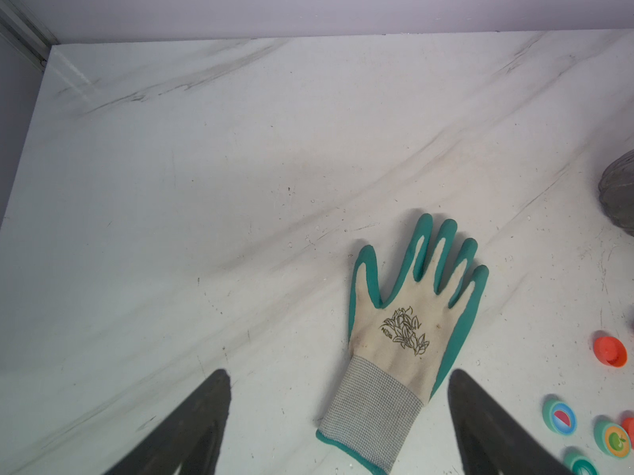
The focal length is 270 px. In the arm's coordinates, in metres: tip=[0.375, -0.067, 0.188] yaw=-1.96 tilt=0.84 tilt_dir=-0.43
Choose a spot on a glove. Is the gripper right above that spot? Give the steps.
Glove: at (408, 333)
Spot straight below the gripper: (336, 361)
Gap right in the picture: about 0.069 m
Gap up in the picture: about 0.023 m
Picture right, in the arm's axes = (cos(yaw), sin(yaw)) = (cos(-1.96), sin(-1.96)) = (-0.379, -0.925)
Picture up, in the arm's axes = (-sin(yaw), cos(yaw)) = (0.925, -0.379)
Move = gap right * picture right + gap up * picture up = 0.069 * (-0.379, -0.925) + 0.023 * (0.925, -0.379) = (-0.005, -0.073) m
Target = tip + move = (0.375, -0.067) + (-0.005, -0.073) = (0.370, -0.140) m
Distance to move = sqrt((-0.005)^2 + (-0.073)^2) = 0.073 m
Lined up (within 0.02 m)? 0.073 >= 0.02, so no
